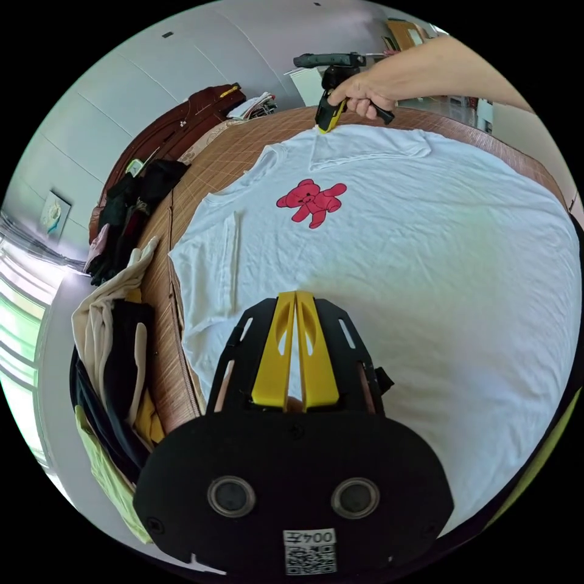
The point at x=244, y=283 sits 9.9 inches from the camera.
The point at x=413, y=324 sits 5.3 inches from the camera.
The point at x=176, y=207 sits 25.8 inches from the camera.
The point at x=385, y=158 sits 8.8 inches from the camera.
